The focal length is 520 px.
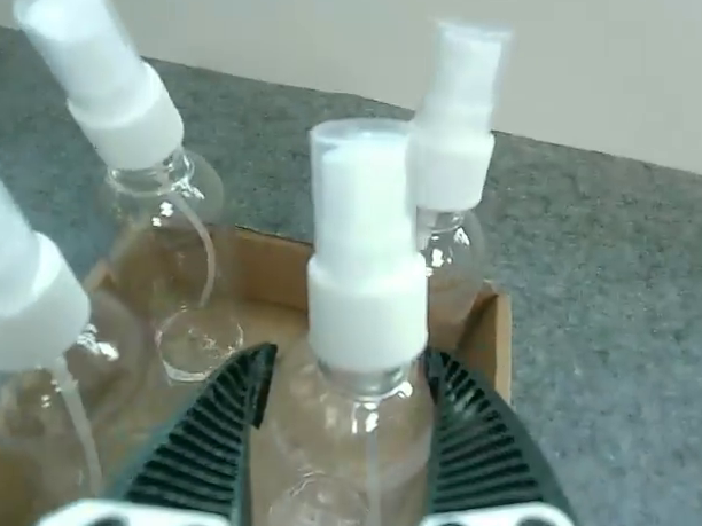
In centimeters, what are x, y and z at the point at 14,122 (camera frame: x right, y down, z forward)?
(-19.4, -8.1, 30.3)

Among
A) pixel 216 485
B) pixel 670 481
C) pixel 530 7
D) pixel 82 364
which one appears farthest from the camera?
pixel 530 7

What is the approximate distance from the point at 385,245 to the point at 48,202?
239 mm

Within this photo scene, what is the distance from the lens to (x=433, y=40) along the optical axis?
0.306m

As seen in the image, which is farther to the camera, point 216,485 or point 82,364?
point 82,364

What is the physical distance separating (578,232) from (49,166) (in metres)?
0.289

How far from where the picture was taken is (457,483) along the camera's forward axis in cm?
8.2

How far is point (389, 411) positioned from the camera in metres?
0.106

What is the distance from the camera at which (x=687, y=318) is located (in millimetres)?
251

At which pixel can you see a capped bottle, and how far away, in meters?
[358, 293], 0.088 meters

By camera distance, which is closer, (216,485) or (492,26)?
(216,485)

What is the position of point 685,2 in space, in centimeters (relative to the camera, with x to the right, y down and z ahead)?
(17.2, -13.4, 25.9)

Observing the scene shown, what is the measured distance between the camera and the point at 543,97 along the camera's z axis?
31.5cm

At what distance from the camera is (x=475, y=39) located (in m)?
0.113

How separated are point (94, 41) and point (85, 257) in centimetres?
16.2

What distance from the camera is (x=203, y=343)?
0.715 feet

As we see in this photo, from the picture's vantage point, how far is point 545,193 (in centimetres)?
30.3

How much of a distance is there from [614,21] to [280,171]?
19.9 centimetres
